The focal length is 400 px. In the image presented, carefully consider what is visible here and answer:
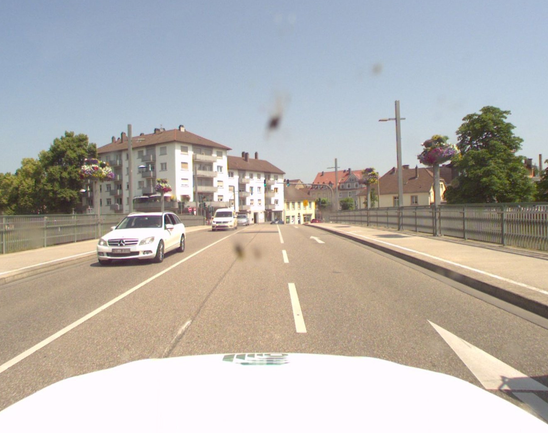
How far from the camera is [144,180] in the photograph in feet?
240

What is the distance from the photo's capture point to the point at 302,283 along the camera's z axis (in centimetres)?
779

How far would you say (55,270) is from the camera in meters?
10.6

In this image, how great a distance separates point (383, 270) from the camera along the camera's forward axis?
9556 millimetres

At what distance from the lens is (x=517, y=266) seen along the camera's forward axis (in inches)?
341

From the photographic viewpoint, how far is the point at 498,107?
44593 millimetres

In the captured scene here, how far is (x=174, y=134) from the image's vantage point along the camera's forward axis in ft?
240

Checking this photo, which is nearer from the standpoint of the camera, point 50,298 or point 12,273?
point 50,298

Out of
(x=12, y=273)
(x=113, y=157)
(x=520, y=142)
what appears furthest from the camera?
(x=113, y=157)

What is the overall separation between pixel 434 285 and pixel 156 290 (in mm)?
5104

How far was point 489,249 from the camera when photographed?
1181 centimetres

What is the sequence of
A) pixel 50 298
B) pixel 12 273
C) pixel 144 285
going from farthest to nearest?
pixel 12 273 → pixel 144 285 → pixel 50 298

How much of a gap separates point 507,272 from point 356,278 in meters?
2.80

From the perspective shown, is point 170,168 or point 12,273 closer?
point 12,273

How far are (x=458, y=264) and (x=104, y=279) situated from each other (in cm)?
774

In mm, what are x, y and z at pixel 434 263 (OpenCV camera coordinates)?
(3604, 1047, 9422)

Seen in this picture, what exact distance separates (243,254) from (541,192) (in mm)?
41085

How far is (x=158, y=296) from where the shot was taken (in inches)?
273

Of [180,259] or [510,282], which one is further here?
[180,259]

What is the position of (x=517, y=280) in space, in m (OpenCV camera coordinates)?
(4.12, 1.08, 7.20)

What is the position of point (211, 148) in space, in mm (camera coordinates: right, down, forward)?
(-12236, -12865, 76010)

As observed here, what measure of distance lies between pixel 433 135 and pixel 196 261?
36.5ft

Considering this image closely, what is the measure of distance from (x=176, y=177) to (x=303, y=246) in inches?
2247
